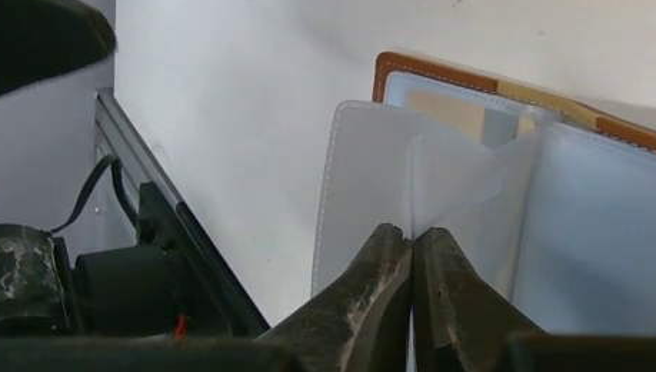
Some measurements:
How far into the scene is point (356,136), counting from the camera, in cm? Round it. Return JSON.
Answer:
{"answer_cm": 14}
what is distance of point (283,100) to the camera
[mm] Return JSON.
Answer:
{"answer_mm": 303}
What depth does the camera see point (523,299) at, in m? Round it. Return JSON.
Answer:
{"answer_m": 0.16}
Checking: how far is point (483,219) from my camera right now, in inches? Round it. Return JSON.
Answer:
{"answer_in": 6}
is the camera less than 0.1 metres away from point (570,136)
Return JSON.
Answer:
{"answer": false}
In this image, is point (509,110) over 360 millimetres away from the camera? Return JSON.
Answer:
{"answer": false}
